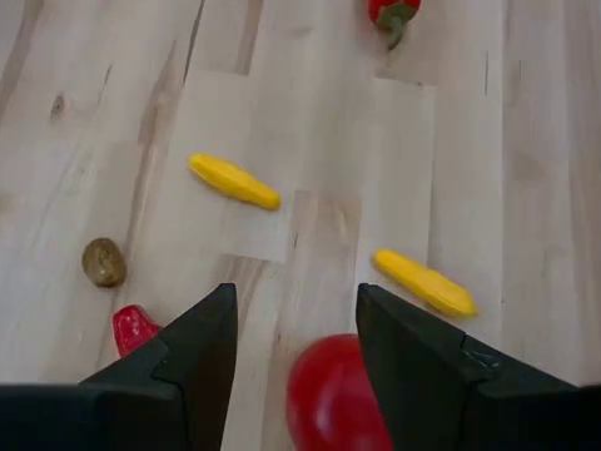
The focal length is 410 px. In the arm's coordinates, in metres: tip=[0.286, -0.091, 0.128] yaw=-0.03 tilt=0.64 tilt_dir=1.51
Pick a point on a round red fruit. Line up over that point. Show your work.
Round red fruit: at (331, 395)
Spot straight below the gripper: (274, 328)
Error right in the picture ≈ 0.023 m
Error up in the picture ≈ -0.032 m
Picture right, in the arm's axes = (cos(yaw), sin(yaw)) = (cos(-0.03), sin(-0.03)) = (1.000, -0.030)
Picture up, in the arm's axes = (-sin(yaw), cos(yaw)) = (0.030, 1.000)
Move = error right * picture right + error up * picture up = 0.023 * (1.000, -0.030) + (-0.032) * (0.030, 1.000) = (0.022, -0.033) m
Target = tip + move = (0.286, -0.091) + (0.022, -0.033) = (0.308, -0.124) m
Distance to move = sqrt(0.022^2 + (-0.033)^2) = 0.040 m
Already lined up (within 0.02 m)? 0.040 >= 0.02, so no
